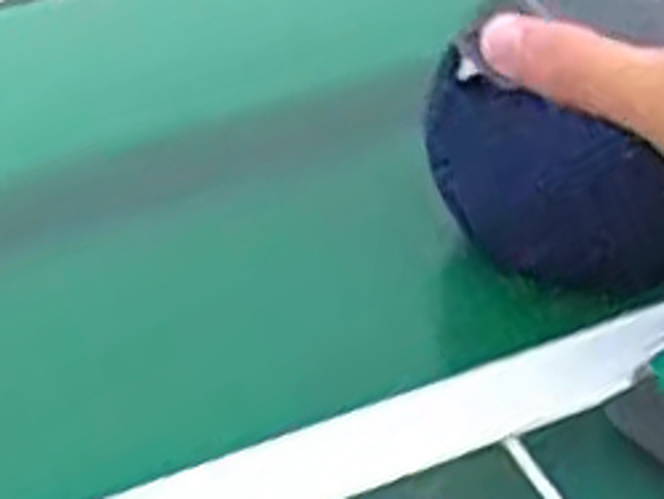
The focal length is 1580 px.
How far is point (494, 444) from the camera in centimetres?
57.4

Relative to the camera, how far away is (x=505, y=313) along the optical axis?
2.459ft

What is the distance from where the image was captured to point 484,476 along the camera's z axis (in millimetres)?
561

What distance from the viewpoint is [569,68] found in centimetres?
49.7

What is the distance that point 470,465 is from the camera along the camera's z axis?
567 mm

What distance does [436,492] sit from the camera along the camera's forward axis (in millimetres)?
554

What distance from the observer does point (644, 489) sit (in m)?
0.535

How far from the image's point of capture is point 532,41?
50.7 cm

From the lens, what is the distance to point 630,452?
0.546 m
